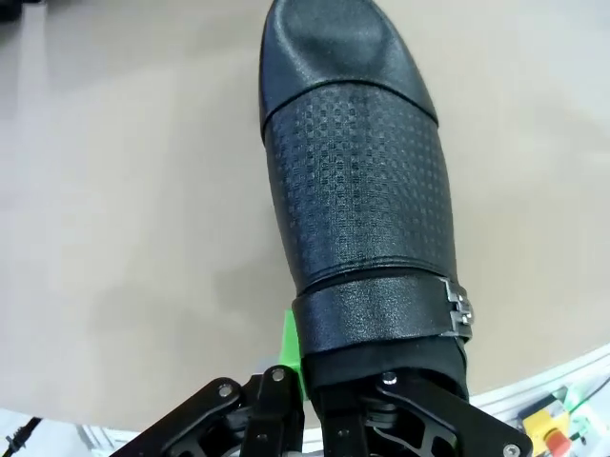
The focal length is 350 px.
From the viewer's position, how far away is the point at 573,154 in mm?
208

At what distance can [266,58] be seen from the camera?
0.138 m

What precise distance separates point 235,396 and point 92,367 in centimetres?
22.9

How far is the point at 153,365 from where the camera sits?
0.245 metres

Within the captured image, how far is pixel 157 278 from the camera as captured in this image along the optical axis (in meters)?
0.226

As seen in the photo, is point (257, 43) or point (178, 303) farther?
point (178, 303)

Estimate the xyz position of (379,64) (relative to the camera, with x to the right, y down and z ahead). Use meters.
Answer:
(0.031, -0.072, 0.133)

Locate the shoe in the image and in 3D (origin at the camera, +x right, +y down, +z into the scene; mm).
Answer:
[358, 191], at (19, -15, 122)

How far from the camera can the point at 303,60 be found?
0.131 m

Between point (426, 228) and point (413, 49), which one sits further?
point (413, 49)

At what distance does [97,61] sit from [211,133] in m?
0.101

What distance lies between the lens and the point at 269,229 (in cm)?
21.9

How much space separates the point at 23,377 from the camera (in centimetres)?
25.3

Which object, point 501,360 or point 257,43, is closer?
point 257,43

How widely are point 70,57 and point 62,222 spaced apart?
12.1 centimetres

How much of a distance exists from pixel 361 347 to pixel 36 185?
254 millimetres

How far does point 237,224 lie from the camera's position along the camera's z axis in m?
0.218

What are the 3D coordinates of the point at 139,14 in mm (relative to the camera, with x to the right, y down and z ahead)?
(-109, -144, 177)
